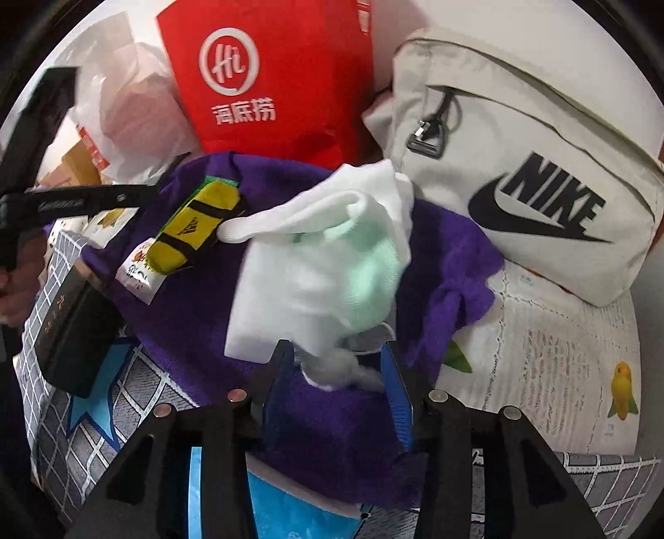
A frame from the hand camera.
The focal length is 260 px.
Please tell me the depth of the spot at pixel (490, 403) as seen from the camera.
137 millimeters

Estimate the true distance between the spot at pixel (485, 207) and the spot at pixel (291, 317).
163 millimeters

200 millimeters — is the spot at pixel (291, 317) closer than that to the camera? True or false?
true

